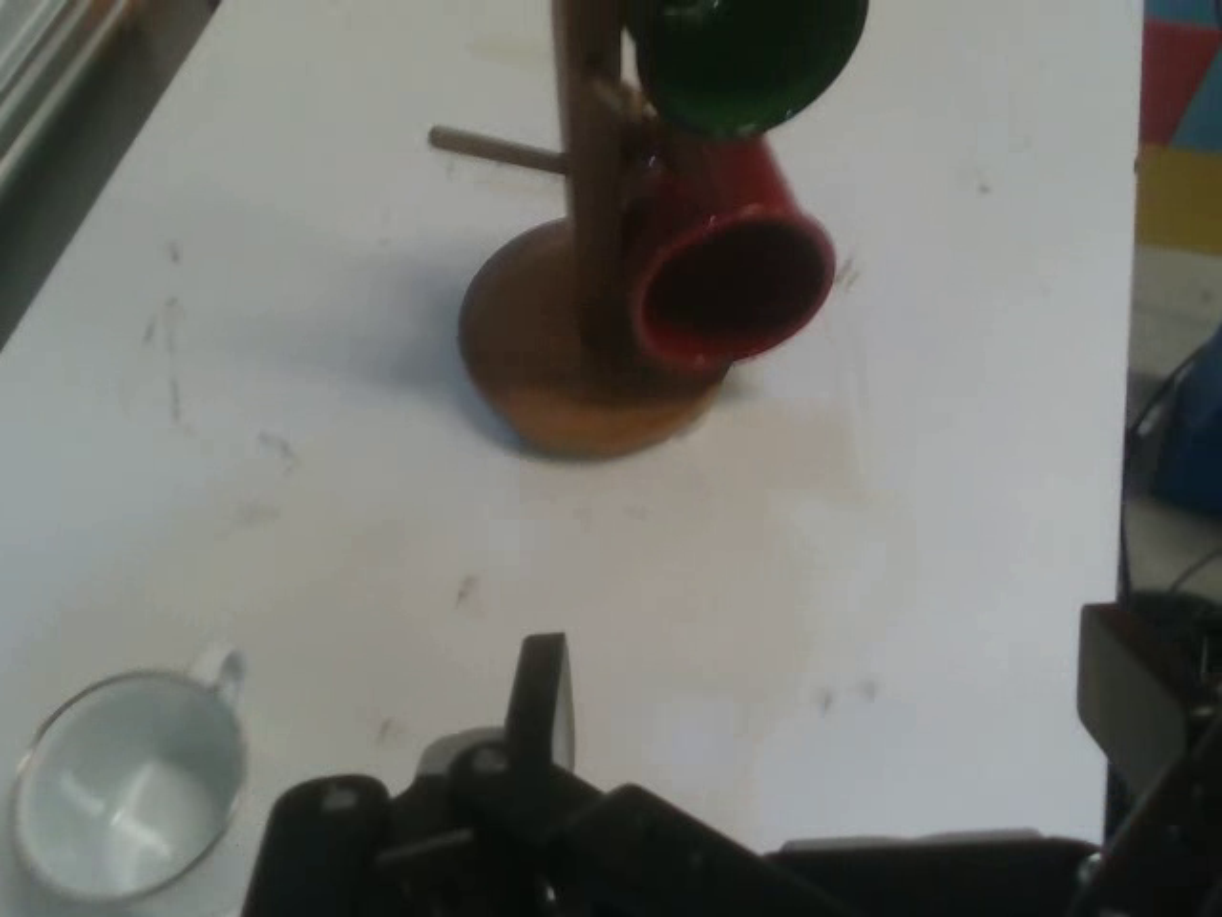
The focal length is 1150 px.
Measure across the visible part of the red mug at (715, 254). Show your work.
Actual size ≈ 9.4 cm
Edge pixels: (627, 254), (833, 254)
Size in the image = 833 - 627 = 206 px
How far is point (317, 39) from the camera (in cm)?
74.7
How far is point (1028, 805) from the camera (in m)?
0.510
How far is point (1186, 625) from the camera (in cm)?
92.4
